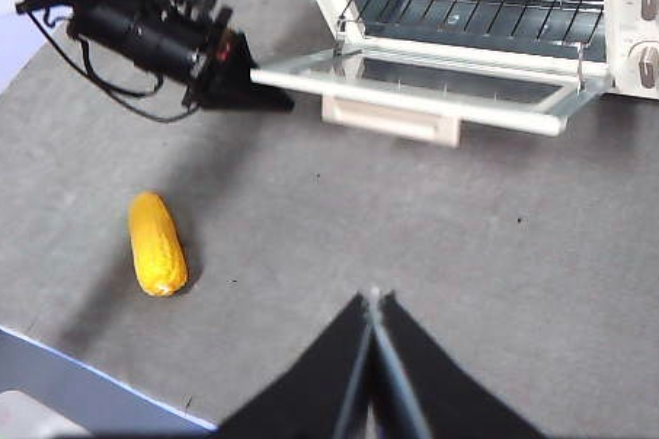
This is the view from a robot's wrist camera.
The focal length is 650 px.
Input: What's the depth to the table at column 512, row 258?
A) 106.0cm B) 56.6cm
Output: B
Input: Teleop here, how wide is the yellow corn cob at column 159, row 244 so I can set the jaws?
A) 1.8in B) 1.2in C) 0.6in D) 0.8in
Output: A
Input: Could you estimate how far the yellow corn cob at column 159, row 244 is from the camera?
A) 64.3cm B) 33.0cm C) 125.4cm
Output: A
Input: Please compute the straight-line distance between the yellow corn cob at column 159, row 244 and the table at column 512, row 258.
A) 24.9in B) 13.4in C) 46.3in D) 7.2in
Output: B
